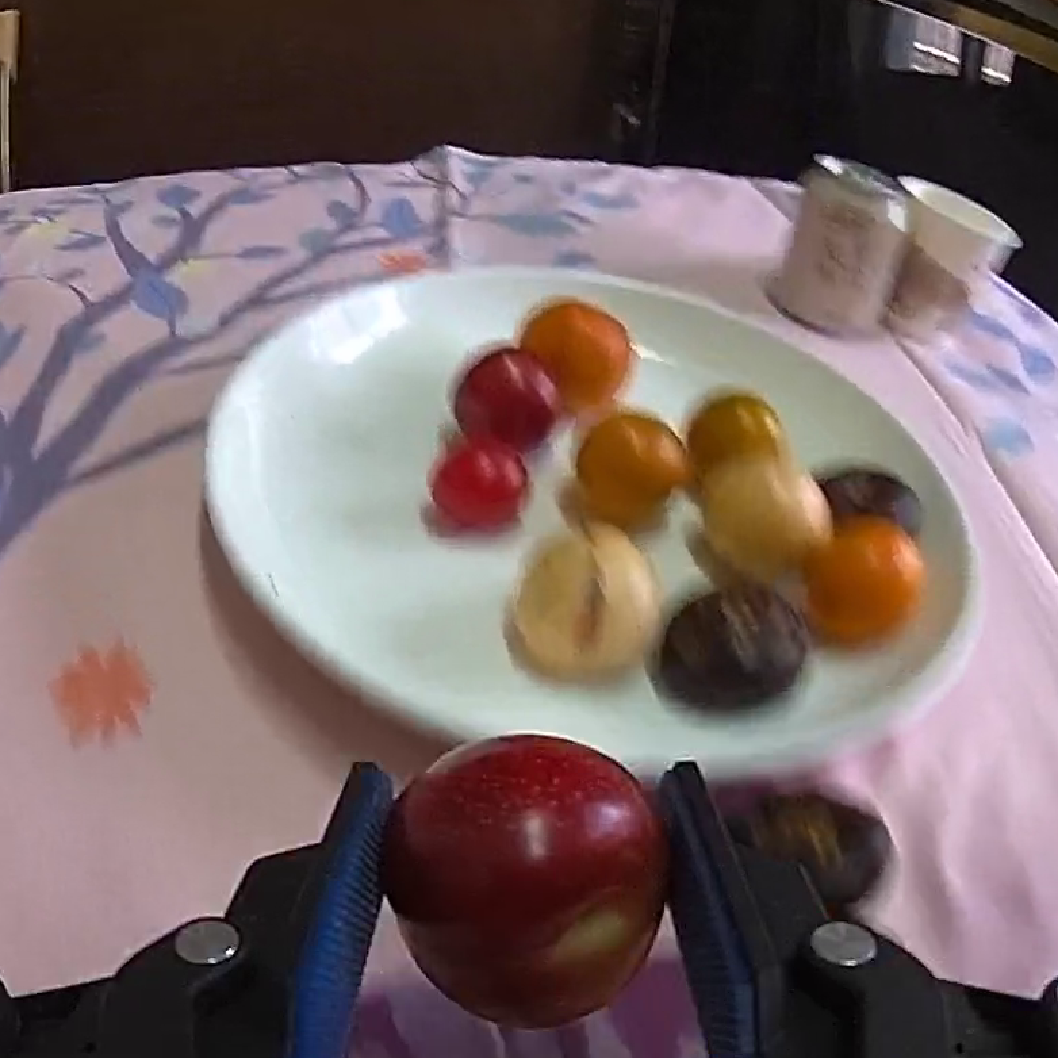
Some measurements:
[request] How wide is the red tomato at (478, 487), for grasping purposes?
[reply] 31 mm.
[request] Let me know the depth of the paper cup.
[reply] 390 mm.
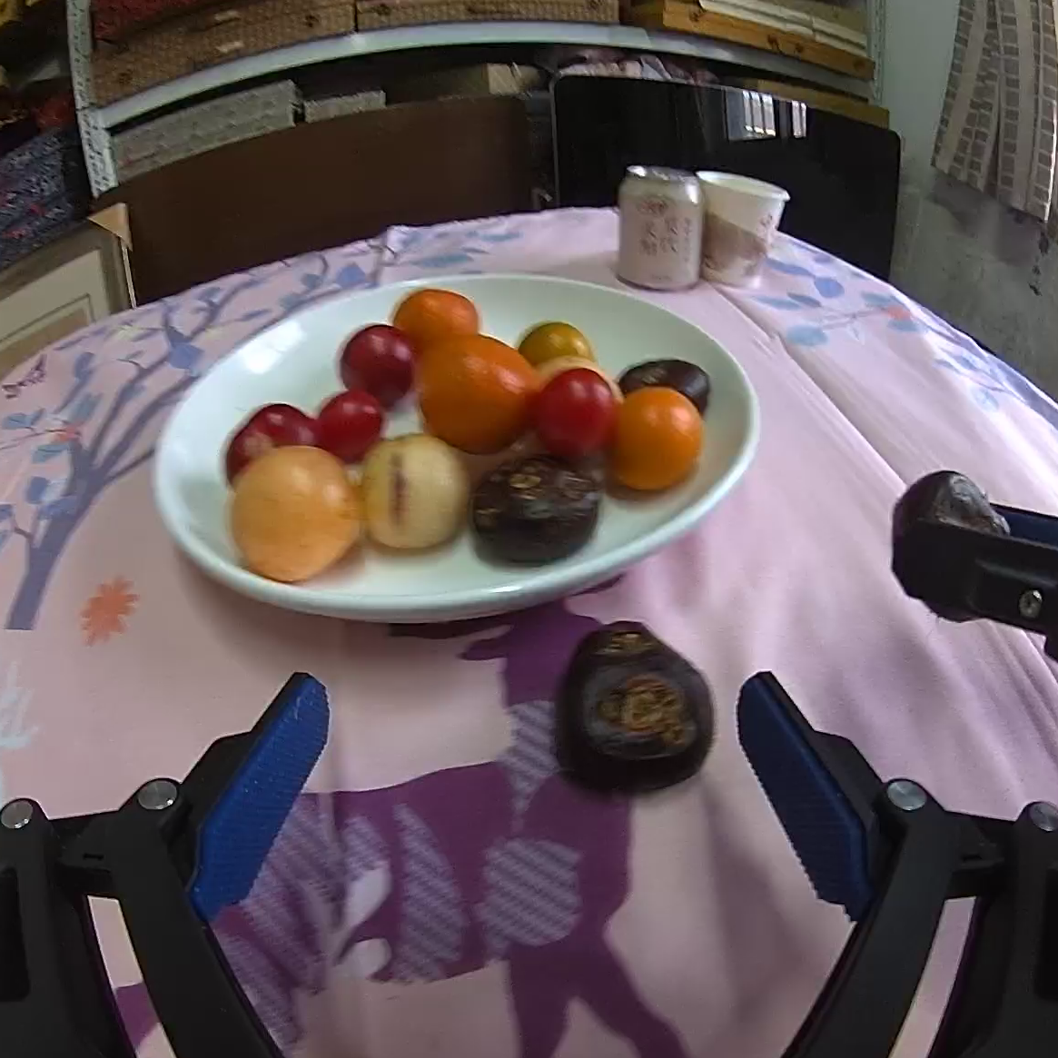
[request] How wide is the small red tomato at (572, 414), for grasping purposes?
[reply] 29 mm.
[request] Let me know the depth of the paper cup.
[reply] 344 mm.
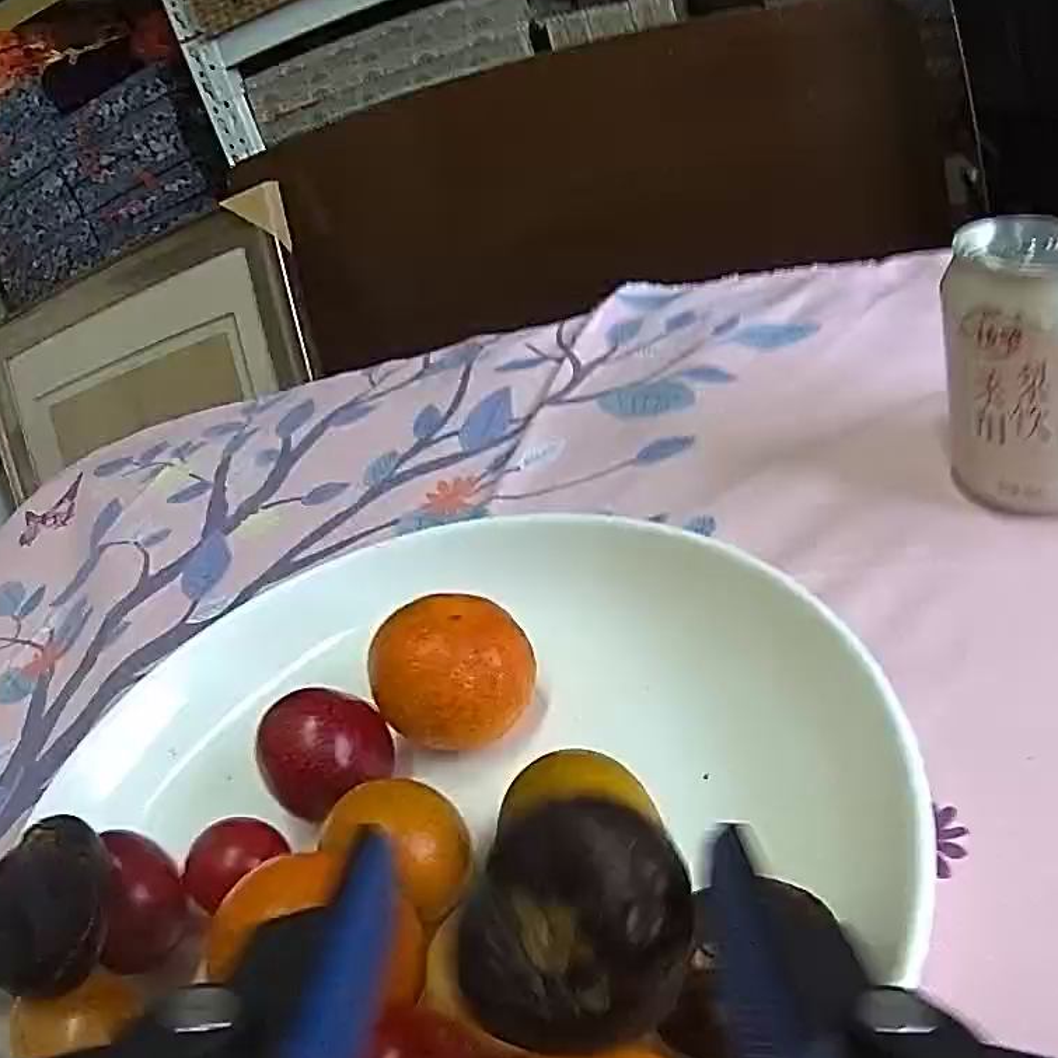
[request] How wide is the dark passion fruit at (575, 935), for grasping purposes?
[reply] 30 mm.
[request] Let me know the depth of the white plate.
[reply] 244 mm.
